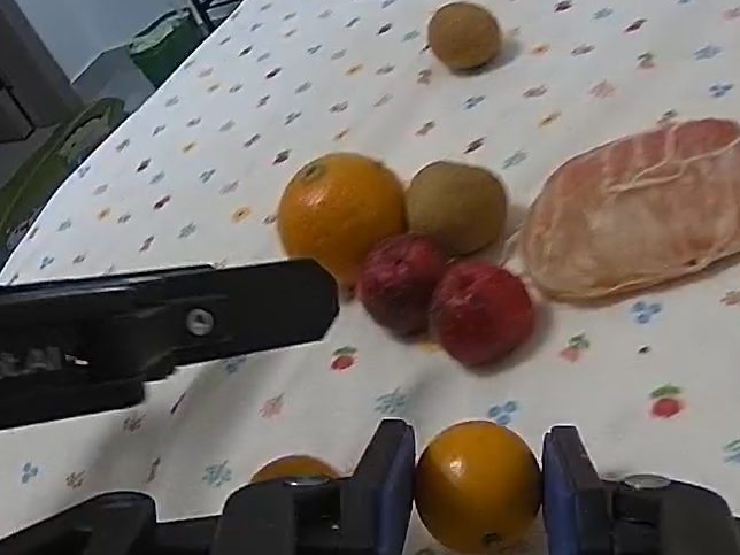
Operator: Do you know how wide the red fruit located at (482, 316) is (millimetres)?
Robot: 24 mm
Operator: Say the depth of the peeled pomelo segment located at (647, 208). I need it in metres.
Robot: 0.205 m
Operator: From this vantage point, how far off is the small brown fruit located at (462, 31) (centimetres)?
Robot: 30.7 cm
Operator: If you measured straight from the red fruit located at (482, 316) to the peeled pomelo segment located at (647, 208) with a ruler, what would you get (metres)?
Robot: 0.048 m
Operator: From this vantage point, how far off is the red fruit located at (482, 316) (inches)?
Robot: 7.8 in
